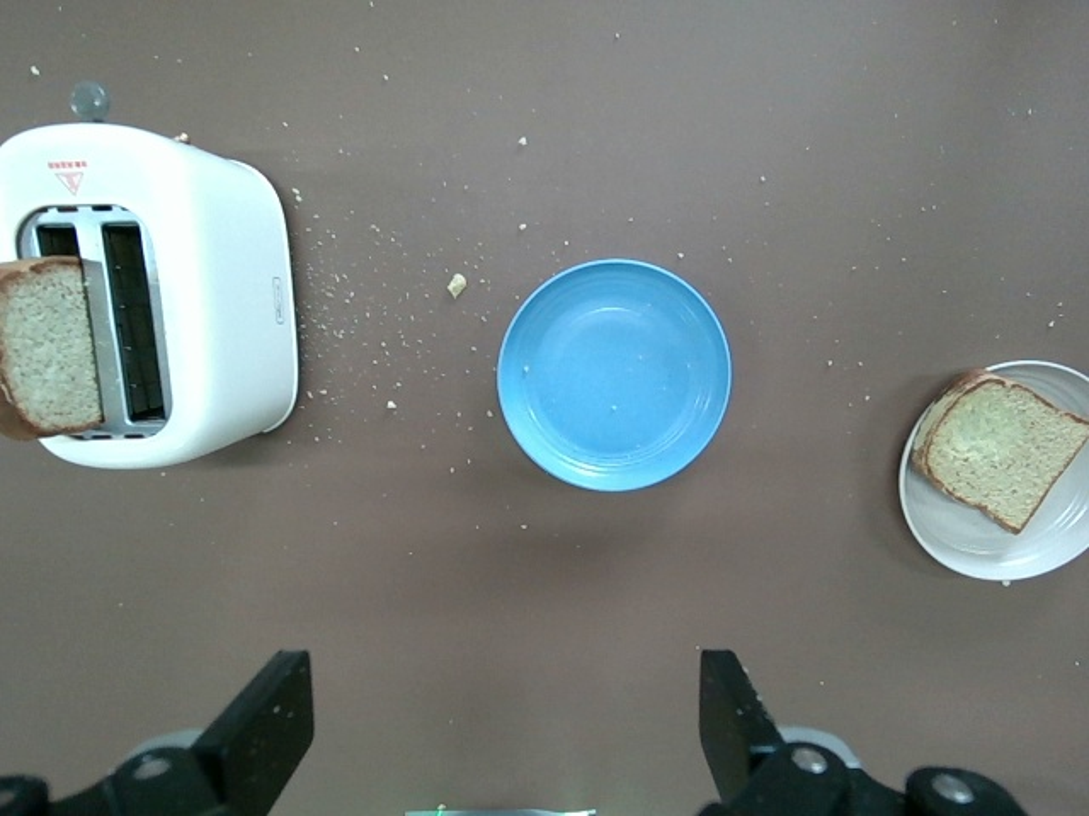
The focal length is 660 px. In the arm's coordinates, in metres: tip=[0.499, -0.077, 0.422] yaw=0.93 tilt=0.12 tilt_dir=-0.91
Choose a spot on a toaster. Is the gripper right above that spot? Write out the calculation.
Toaster: at (176, 228)
Spot straight below the gripper: (554, 386)
Gap right in the picture ≈ -0.233 m
Gap up in the picture ≈ 0.129 m
Picture right, in the arm's axes = (cos(yaw), sin(yaw)) = (cos(0.93), sin(0.93)) = (0.598, 0.802)
Picture up, in the arm's axes = (-sin(yaw), cos(yaw)) = (-0.802, 0.598)
Move = gap right × picture right + gap up × picture up = -0.233 × (0.598, 0.802) + 0.129 × (-0.802, 0.598) = (-0.243, -0.110) m
Target = tip + move = (0.499, -0.077) + (-0.243, -0.110) = (0.256, -0.187) m
Distance to move = √((-0.243)² + (-0.110)²) = 0.267 m
Lined up (within 0.02 m)? 0.267 ≥ 0.02, so no
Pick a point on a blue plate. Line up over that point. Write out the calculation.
Blue plate: at (615, 356)
Spot straight below the gripper: (554, 386)
Gap right in the picture ≈ 0.053 m
Gap up in the picture ≈ 0.026 m
Picture right, in the arm's axes = (cos(yaw), sin(yaw)) = (cos(0.93), sin(0.93)) = (0.598, 0.802)
Picture up, in the arm's axes = (-sin(yaw), cos(yaw)) = (-0.802, 0.598)
Move = gap right × picture right + gap up × picture up = 0.053 × (0.598, 0.802) + 0.026 × (-0.802, 0.598) = (0.011, 0.058) m
Target = tip + move = (0.499, -0.077) + (0.011, 0.058) = (0.510, -0.019) m
Distance to move = √(0.011² + 0.058²) = 0.059 m
Lined up before the move (within 0.02 m)? 0.059 ≥ 0.02, so no
